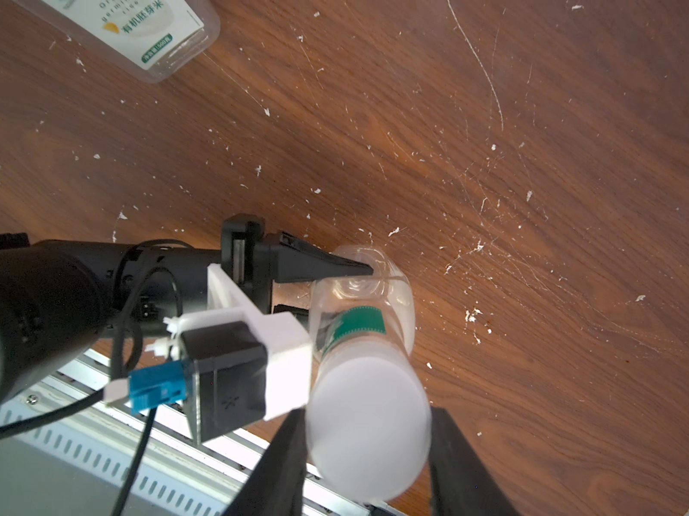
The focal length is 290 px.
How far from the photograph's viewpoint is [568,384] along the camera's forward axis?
31.9 centimetres

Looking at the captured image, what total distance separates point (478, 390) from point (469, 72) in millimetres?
310

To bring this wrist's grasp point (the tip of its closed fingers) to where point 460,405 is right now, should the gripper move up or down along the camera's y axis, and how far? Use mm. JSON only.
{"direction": "down", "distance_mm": 104}

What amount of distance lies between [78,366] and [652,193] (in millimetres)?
615

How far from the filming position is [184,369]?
10.0 centimetres

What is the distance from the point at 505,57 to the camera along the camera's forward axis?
0.902 ft

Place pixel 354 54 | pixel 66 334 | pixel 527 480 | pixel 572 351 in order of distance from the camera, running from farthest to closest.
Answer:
pixel 527 480
pixel 572 351
pixel 354 54
pixel 66 334

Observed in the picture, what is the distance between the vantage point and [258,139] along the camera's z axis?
0.28m

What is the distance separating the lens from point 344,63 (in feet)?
0.88

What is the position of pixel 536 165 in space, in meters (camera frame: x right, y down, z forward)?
(0.195, -0.087, 0.286)

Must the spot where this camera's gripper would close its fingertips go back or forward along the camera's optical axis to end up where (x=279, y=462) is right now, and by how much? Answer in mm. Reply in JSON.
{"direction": "back", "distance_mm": 26}

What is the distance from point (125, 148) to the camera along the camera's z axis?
274 mm

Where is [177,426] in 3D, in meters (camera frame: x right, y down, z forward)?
(-0.177, 0.167, 0.313)

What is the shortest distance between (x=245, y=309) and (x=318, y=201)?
0.580 ft

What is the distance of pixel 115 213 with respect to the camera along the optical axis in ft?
0.92

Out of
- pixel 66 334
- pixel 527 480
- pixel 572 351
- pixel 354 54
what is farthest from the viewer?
pixel 527 480

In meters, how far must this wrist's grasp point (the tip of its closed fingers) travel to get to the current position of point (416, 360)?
0.23

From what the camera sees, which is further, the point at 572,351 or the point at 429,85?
the point at 572,351

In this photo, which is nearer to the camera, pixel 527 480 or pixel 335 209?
pixel 335 209

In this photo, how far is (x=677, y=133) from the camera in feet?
0.94

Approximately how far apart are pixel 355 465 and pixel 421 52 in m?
0.31

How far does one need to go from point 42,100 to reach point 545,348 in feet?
1.77

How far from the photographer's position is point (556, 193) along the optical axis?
290 mm

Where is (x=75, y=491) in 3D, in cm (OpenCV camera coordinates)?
(-28.6, 23.2, 31.8)

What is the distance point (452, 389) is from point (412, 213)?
0.616 feet

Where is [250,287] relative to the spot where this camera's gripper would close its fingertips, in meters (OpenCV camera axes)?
(-0.060, -0.035, 0.081)

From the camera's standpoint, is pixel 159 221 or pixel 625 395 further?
pixel 625 395
